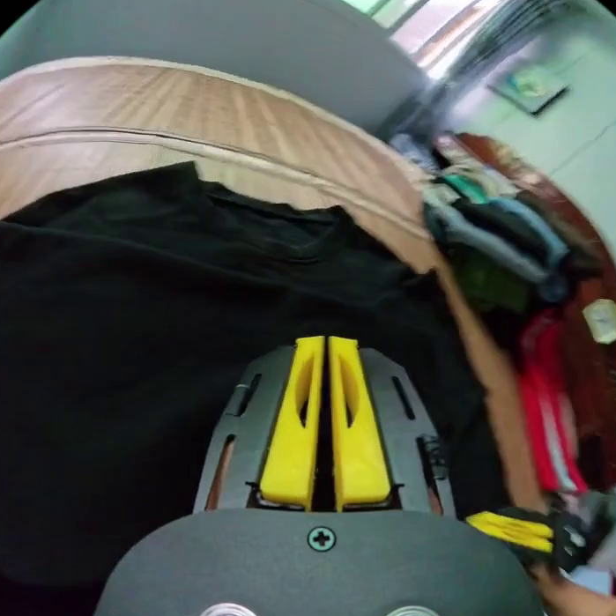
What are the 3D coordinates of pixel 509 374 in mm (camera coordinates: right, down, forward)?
(582, 172, 554)

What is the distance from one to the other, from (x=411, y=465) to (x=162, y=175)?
313mm

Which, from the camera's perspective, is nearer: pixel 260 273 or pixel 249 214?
pixel 260 273

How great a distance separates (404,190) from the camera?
0.807 metres

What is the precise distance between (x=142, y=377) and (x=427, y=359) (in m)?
0.304

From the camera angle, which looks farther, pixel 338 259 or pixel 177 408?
pixel 338 259

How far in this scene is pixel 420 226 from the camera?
65.9 cm

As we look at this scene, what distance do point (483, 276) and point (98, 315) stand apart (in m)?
0.693

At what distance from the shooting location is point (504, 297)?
54.2 centimetres

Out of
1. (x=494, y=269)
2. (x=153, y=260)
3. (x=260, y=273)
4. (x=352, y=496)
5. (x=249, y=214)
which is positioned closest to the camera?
(x=352, y=496)

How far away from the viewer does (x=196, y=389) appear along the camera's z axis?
0.144 meters

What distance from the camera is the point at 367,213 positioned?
0.481m

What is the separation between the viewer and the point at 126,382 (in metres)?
0.123

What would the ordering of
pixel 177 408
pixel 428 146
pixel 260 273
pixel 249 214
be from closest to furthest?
1. pixel 177 408
2. pixel 260 273
3. pixel 249 214
4. pixel 428 146

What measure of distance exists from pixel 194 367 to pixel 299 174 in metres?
0.393

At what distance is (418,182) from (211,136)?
1.093m

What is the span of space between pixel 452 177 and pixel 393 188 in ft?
1.573

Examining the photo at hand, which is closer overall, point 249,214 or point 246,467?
point 246,467

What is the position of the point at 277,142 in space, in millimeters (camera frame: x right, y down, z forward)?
(-67, -349, 467)

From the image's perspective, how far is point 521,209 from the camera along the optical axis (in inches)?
21.66

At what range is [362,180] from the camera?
1.964 feet

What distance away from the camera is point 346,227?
37.2 cm

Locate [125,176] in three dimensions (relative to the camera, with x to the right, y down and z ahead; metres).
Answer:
(-0.188, -0.143, 0.202)
